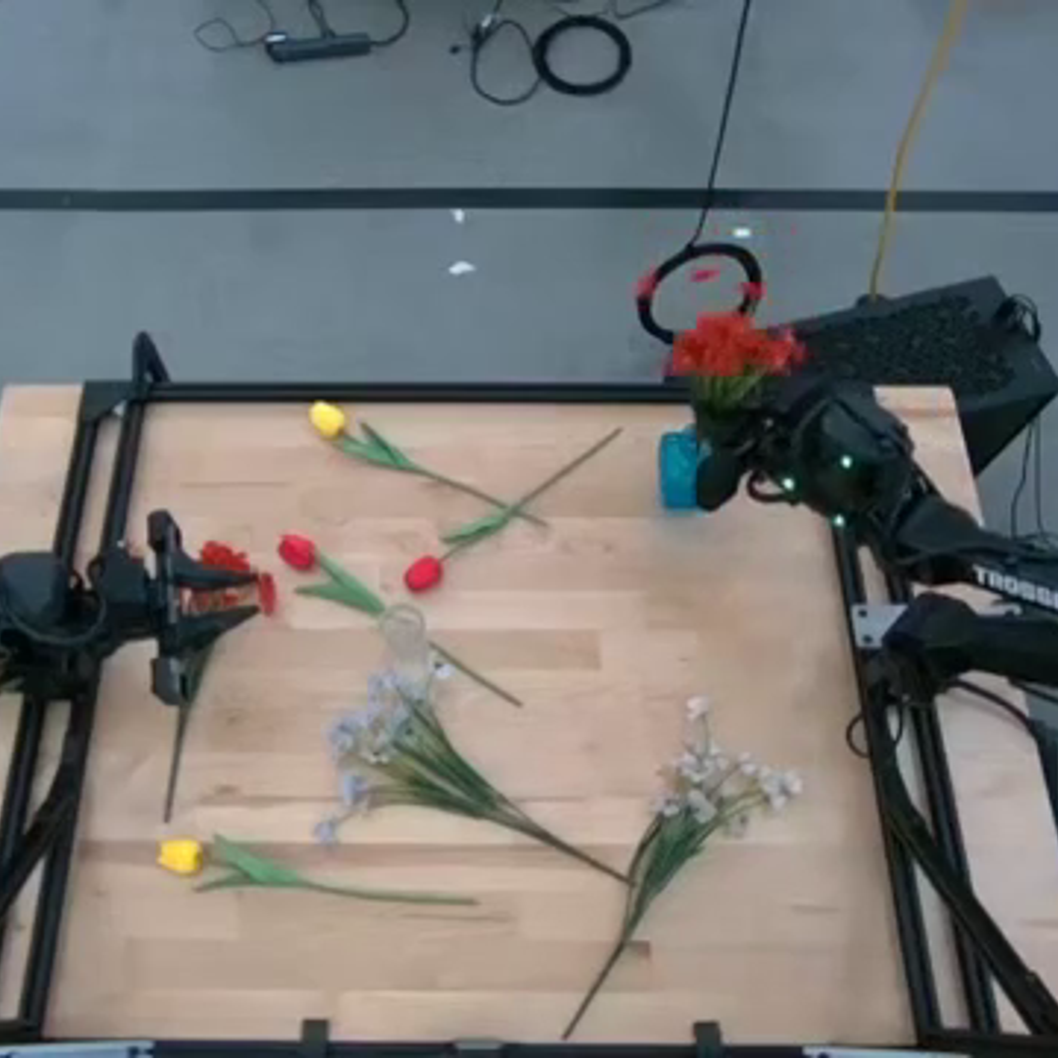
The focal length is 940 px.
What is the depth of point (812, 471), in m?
0.874
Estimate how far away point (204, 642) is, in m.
0.885
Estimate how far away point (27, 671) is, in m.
0.907
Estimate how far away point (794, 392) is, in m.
0.856
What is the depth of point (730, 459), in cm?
88.2
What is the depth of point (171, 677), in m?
0.827
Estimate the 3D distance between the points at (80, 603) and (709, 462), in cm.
59.6
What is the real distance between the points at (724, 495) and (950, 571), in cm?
20.6
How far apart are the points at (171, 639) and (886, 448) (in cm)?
64.5
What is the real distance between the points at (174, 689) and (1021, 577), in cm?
71.4
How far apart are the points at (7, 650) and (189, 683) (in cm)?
16.1
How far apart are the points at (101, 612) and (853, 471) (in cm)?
68.0
